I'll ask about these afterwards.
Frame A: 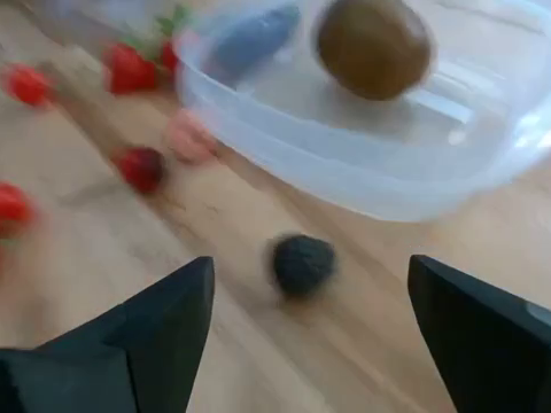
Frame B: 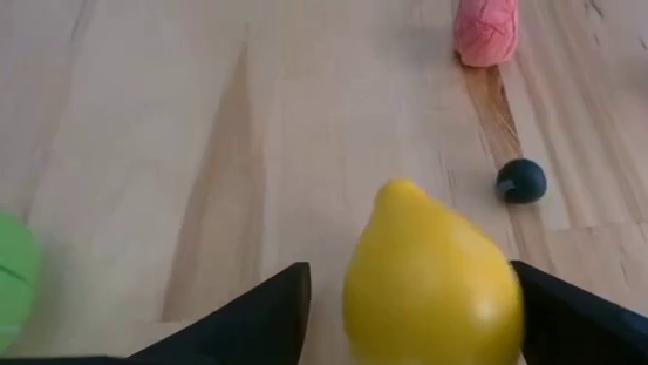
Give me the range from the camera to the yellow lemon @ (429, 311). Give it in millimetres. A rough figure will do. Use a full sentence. Looking through the camera, the yellow lemon @ (429, 311) is about 72mm away.
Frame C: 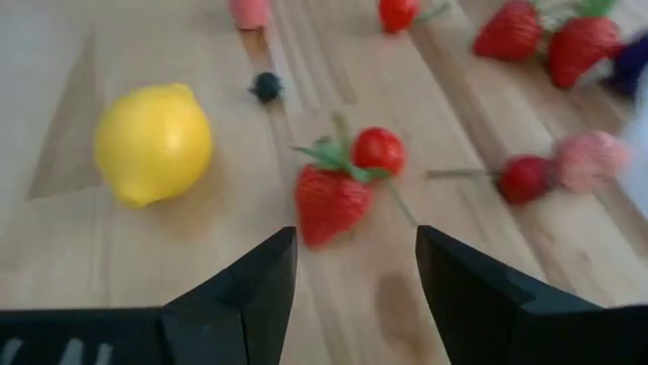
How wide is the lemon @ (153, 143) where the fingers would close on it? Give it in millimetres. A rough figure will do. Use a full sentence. The physical width of the lemon @ (153, 143) comes out to 45mm.
